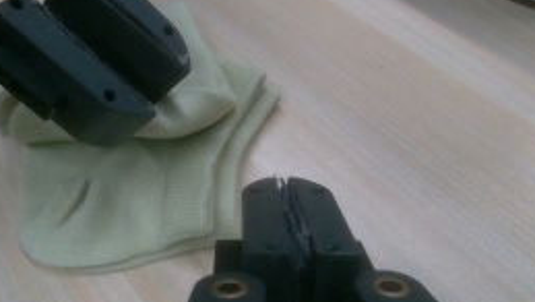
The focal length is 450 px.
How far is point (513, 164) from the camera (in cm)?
14.9
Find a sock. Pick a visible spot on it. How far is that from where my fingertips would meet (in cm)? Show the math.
Where the fingertips would meet: at (276, 210), depth ≈ 11.2 cm
Sock: at (135, 193), depth ≈ 16.0 cm
Forward = object depth − fingertip depth = 16.0 − 11.2 = 4.8 cm
Right of the fingertips ≈ -4.6 cm
Down from the fingertips ≈ -0.3 cm
Total distance = √(forward² + right² + down²) = √(4.8² + (-4.6)² + (-0.3)²) = 6.7 cm
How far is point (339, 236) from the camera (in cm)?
7.4
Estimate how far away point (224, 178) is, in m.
0.159
